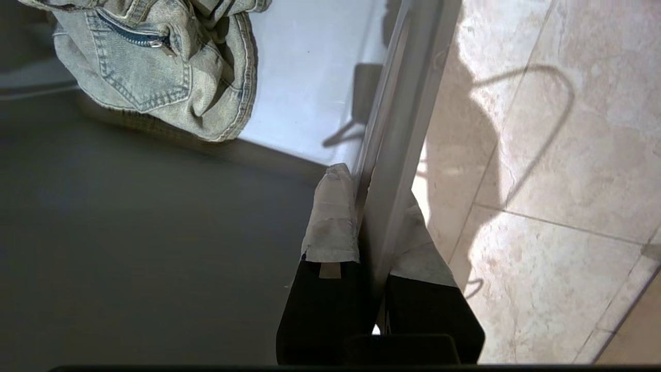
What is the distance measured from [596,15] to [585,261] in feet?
1.365

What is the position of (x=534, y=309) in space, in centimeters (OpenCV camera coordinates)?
(39.5, 23.8, 65.4)

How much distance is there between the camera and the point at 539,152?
22.04 inches

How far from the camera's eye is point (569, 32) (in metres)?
0.505

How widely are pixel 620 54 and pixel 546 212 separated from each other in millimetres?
269

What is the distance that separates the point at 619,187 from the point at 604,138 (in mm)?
92

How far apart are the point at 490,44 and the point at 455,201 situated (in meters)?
0.265

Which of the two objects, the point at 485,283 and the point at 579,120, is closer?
the point at 579,120

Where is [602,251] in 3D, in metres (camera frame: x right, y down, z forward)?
(0.486, 0.112, 0.600)

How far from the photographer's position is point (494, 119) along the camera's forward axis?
1.815ft

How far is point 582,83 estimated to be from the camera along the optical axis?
52.1 centimetres

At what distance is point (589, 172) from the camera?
1.839 feet

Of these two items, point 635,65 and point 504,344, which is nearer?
point 635,65

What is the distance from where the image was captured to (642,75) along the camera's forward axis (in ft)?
1.672

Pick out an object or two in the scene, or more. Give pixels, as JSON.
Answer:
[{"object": "clothes", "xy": [155, 66]}]

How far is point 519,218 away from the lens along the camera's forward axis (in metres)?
0.600

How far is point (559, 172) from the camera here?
0.566m
